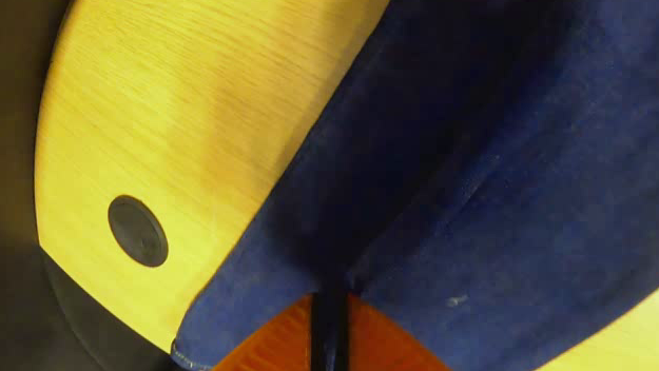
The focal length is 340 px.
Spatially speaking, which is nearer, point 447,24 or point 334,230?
point 447,24

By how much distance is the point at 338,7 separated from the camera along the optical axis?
12.3 centimetres

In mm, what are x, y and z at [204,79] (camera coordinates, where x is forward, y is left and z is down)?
(150, 62, -58)

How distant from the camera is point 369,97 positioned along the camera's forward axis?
0.127 m

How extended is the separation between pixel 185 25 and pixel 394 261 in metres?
0.166

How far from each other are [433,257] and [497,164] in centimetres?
5.4

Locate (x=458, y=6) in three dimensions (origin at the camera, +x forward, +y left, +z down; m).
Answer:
(0.105, -0.049, -0.076)

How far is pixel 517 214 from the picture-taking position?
0.129m

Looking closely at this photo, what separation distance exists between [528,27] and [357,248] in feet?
0.429

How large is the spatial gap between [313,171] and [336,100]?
3.5 cm

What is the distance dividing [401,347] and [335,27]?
141 millimetres

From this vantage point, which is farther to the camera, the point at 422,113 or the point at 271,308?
the point at 271,308

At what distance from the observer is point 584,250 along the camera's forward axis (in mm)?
129

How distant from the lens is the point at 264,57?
14.0 cm

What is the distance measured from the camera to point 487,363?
167 mm

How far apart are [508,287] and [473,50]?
0.126 metres

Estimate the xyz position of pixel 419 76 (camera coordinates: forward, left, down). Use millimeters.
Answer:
(120, -34, -47)

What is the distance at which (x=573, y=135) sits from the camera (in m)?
0.111

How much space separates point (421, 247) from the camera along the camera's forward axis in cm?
14.1

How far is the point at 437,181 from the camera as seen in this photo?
130mm
